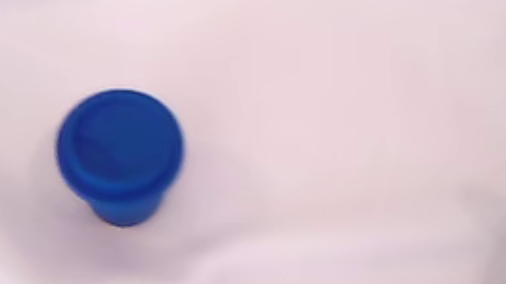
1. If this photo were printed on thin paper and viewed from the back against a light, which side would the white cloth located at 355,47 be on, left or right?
Left.
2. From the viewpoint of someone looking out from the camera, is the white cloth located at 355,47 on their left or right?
Right.
